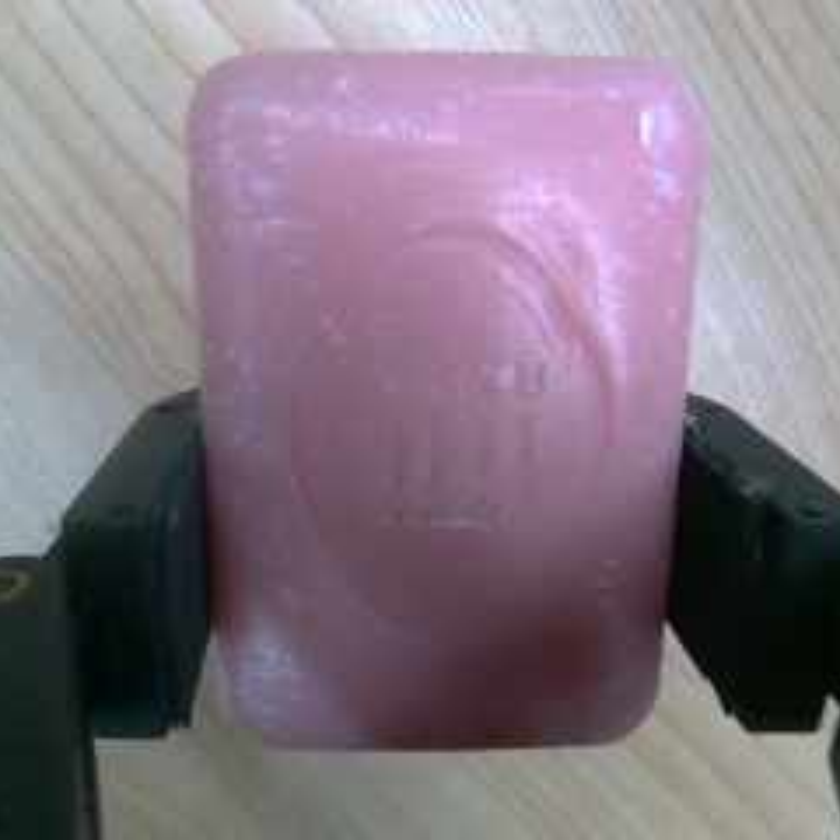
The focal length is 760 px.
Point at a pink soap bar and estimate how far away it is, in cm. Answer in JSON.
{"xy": [446, 197], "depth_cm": 6.7}
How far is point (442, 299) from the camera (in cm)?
6.9
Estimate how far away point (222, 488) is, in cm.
7.6
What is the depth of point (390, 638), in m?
0.078
